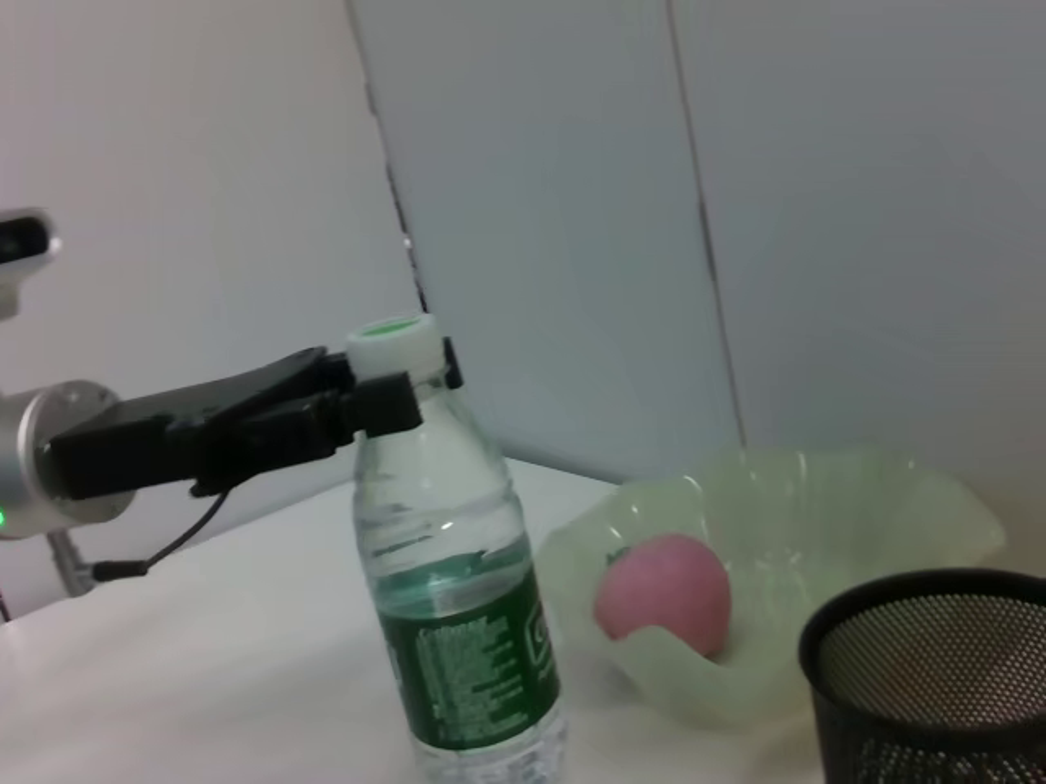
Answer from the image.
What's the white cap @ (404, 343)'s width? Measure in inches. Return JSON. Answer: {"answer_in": 1.4}
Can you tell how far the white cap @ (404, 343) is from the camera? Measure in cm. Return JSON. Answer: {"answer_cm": 36.9}
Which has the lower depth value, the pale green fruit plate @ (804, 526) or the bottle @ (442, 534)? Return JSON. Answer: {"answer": "bottle"}
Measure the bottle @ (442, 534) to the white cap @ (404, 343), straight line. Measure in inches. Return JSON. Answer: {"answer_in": 2.9}
